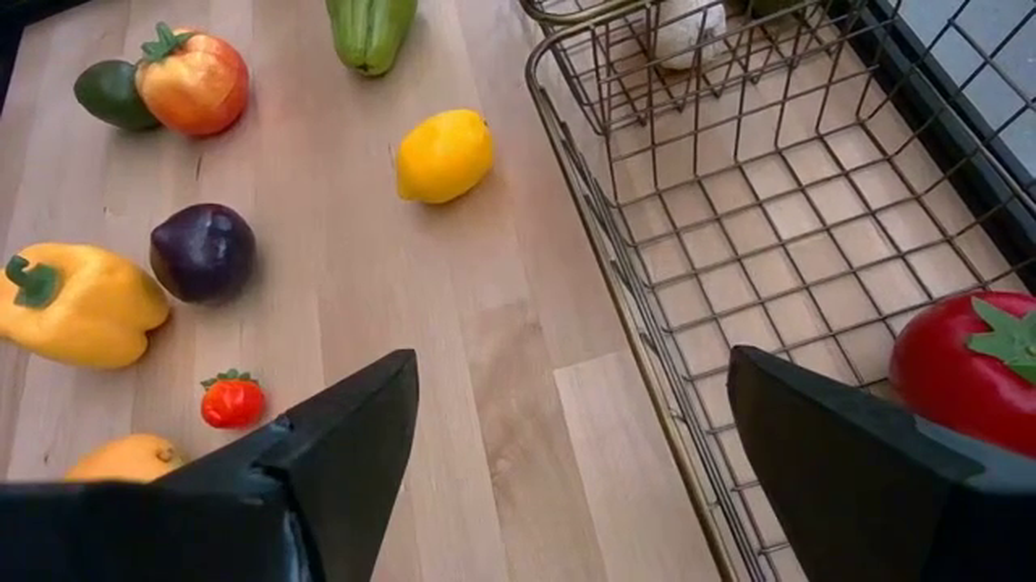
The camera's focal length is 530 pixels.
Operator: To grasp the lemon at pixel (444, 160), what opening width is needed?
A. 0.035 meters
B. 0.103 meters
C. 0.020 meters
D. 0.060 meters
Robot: D. 0.060 meters
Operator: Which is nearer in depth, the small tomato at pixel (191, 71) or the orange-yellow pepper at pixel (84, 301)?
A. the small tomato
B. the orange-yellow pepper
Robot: B. the orange-yellow pepper
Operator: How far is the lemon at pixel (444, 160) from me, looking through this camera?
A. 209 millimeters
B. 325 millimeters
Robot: B. 325 millimeters
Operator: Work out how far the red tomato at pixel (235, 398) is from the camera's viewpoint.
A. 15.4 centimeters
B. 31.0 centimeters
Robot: B. 31.0 centimeters
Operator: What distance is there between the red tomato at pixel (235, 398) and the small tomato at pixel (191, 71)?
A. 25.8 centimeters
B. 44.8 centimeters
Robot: A. 25.8 centimeters
